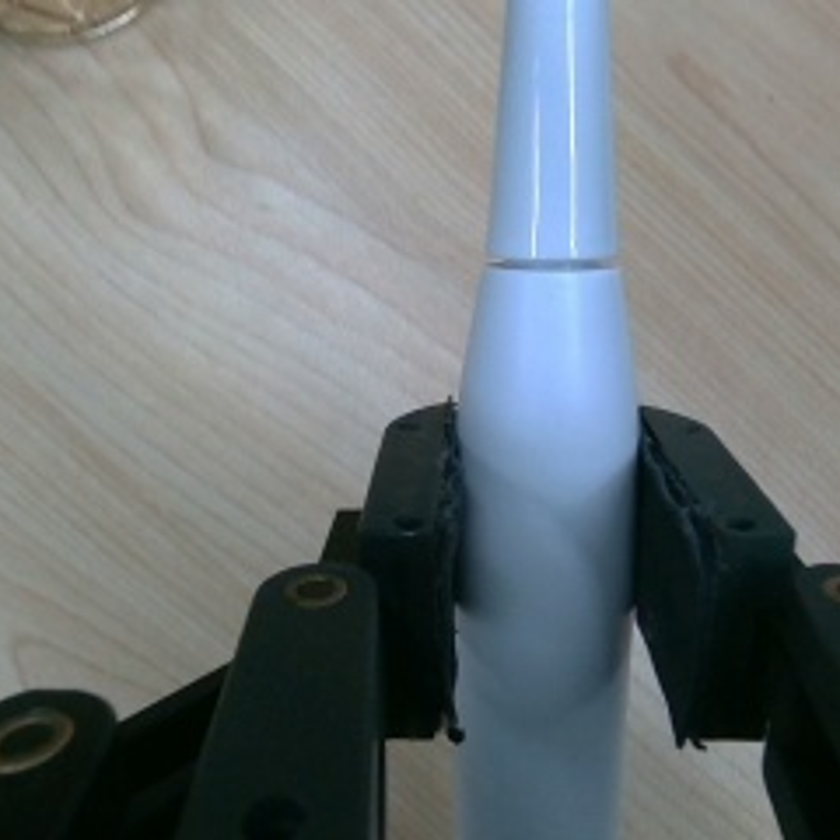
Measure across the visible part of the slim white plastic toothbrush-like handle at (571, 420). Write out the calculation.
Physical size ≈ 2.1 cm
Edge pixels: (460, 420), (635, 420)
Size in the image = 635 − 460 = 175 px
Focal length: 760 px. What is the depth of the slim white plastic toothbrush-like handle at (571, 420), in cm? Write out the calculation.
Depth = focal length × physical size ÷ size in the image = 760 × 2.1 ÷ 175 = 9.1 cm
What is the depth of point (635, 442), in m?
0.094
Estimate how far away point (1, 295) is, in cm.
18.6
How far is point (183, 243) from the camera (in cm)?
19.2
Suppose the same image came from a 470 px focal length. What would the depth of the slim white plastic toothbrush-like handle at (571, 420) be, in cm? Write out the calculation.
Depth = focal length × physical size ÷ size in the image = 470 × 2.1 ÷ 175 = 5.6 cm
